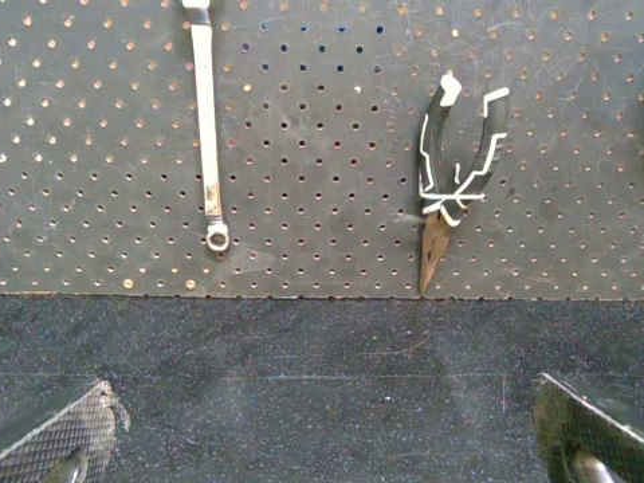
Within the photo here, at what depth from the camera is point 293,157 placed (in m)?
0.326

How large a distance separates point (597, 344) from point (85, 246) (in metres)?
0.414

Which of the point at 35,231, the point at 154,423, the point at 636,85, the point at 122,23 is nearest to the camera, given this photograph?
the point at 154,423

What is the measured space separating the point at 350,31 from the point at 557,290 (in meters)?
0.275

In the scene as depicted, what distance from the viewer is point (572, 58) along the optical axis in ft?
0.999

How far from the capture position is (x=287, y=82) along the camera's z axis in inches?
11.99

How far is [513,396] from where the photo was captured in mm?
292

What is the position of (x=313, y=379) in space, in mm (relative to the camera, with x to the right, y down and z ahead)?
(-6, 95, 298)

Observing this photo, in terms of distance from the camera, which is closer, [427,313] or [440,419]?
[440,419]

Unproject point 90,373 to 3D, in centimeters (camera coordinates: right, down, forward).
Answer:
(-15.9, 9.1, 29.4)

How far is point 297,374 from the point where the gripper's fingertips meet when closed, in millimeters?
213

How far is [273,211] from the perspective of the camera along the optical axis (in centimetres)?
34.3

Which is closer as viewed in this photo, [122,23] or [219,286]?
[122,23]

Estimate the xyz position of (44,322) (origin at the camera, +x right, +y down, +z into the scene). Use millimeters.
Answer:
(-219, 64, 337)

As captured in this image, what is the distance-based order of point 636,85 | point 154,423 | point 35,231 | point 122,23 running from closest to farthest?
point 154,423, point 122,23, point 636,85, point 35,231

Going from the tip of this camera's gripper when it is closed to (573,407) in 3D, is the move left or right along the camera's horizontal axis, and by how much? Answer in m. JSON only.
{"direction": "right", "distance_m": 0.048}

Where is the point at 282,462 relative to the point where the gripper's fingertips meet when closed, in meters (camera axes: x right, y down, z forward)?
(-0.021, 0.089, 0.149)

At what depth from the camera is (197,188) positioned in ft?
1.093

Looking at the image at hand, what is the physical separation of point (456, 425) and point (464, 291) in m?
0.136

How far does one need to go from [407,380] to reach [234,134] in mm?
214

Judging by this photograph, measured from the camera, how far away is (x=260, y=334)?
1.096 ft

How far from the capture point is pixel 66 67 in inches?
11.62

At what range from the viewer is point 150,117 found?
31.1 centimetres

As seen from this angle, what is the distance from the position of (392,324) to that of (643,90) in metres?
0.249

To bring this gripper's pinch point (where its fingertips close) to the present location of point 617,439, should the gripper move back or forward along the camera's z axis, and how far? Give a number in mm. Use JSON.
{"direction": "back", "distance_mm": 28}

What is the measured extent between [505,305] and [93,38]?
37.8 cm
